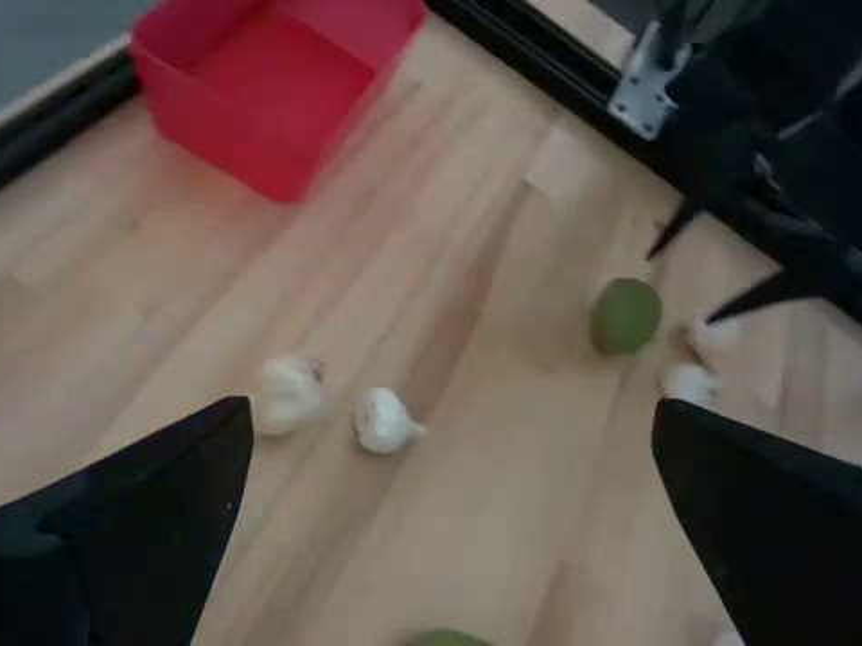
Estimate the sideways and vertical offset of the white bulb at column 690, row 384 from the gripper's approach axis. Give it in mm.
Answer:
192 millimetres to the right and 126 millimetres down
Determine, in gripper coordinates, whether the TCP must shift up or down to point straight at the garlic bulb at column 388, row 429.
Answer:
down
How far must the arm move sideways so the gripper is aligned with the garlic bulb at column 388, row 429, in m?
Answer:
0.022 metres to the left
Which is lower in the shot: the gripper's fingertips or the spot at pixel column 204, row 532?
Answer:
the spot at pixel column 204, row 532
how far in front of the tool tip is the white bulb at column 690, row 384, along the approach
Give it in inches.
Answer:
roughly 11.2 inches
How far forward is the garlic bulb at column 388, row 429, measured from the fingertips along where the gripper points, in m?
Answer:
roughly 0.180 metres
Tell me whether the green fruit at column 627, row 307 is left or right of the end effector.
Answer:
right
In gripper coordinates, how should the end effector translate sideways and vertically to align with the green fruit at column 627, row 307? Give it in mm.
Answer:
141 millimetres to the right and 69 millimetres down
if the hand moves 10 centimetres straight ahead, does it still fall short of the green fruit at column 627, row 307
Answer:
yes
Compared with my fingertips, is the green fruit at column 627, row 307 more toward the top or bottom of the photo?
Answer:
top
